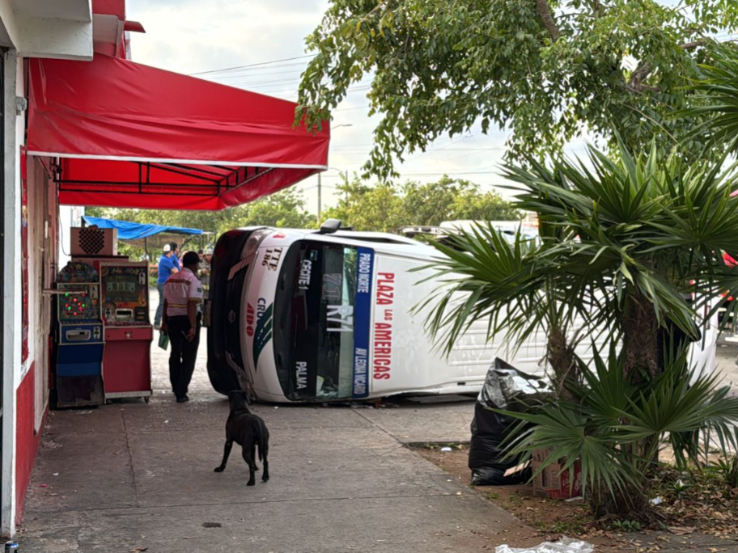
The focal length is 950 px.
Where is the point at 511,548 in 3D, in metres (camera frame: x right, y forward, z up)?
(0.84, 5.69, -1.62)

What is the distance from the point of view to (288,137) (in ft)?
24.4

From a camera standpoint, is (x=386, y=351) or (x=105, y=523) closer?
(x=105, y=523)

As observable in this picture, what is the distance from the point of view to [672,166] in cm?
615

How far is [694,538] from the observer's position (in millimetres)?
6025

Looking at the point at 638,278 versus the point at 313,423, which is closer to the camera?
the point at 638,278

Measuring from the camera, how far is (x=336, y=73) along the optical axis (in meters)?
10.1

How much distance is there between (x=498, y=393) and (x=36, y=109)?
4010 mm

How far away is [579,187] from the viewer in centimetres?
607

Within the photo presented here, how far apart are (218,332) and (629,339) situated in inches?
257

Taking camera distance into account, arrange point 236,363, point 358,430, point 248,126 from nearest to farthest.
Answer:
point 248,126
point 358,430
point 236,363

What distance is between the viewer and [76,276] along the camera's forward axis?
10.5m

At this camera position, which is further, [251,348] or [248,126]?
[251,348]

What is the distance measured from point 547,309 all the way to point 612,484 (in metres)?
1.29

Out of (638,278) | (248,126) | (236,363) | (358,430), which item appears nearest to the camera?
(638,278)

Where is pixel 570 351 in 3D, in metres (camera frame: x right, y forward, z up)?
(1.35, 6.42, -0.50)

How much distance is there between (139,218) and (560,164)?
65389 millimetres

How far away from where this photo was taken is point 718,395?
614 cm

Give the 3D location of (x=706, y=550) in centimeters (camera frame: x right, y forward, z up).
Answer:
(204, 581, -166)

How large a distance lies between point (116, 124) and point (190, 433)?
3658 millimetres

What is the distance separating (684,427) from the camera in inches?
231

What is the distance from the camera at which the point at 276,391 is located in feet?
35.6

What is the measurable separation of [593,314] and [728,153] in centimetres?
157
